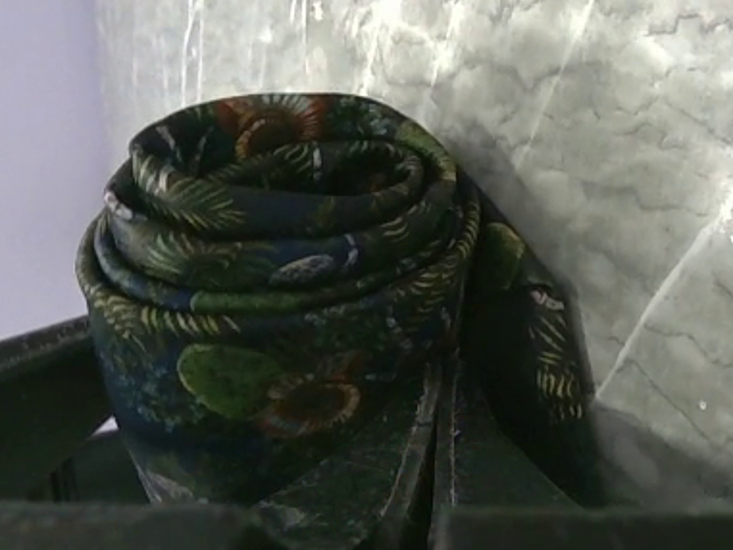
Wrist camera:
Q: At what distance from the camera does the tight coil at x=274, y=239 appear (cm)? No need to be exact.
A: 12 centimetres
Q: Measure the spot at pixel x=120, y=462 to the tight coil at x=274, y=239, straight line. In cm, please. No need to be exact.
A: 44 centimetres
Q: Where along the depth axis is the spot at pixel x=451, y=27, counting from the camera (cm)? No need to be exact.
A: 15 centimetres
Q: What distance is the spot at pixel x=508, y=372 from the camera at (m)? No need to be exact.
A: 0.13 metres
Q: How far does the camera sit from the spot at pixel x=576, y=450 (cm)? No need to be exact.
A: 12 centimetres
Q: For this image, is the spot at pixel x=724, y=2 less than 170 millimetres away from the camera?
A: yes
